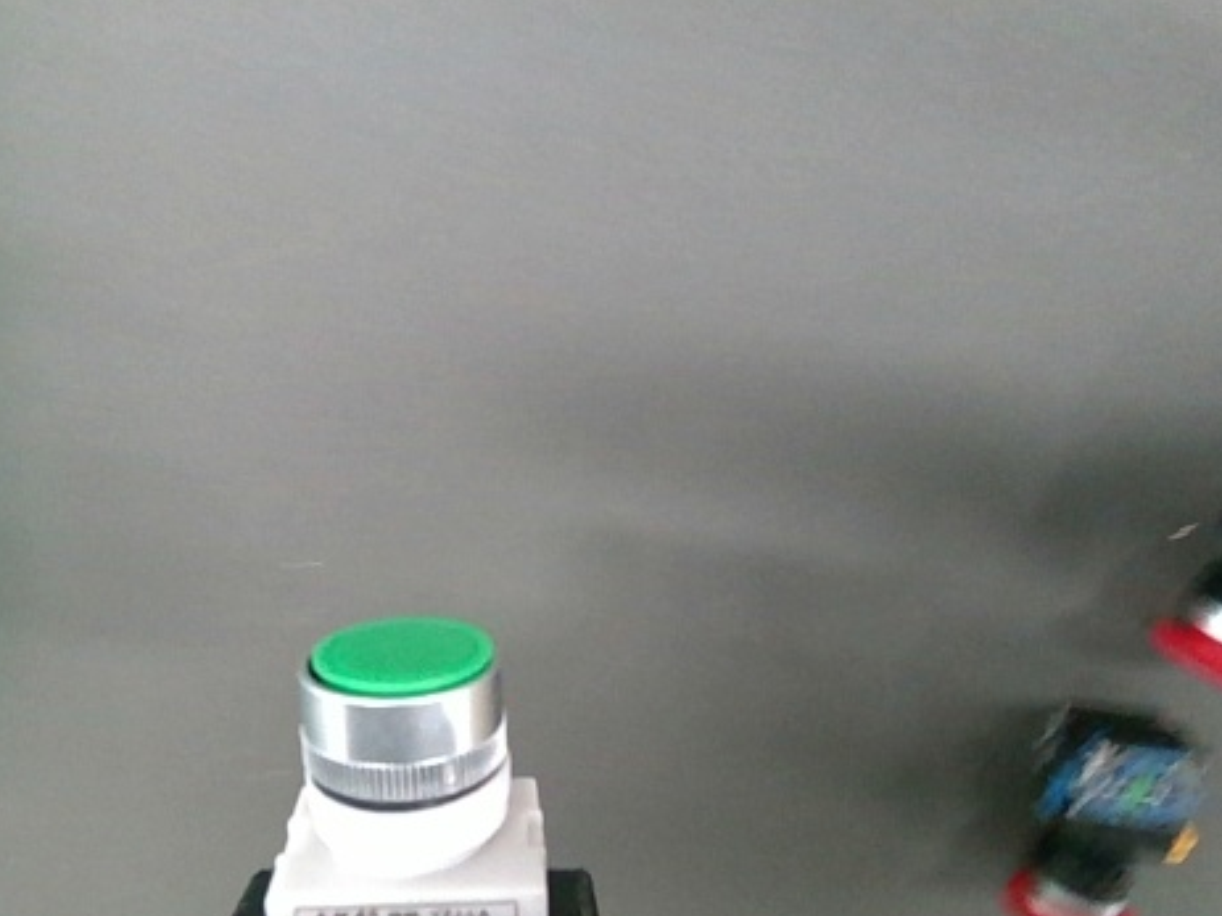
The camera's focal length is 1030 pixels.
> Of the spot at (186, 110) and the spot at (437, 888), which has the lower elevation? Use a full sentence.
The one that's lower is the spot at (186, 110).
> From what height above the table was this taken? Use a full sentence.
The lens's height over the table is 12 in.
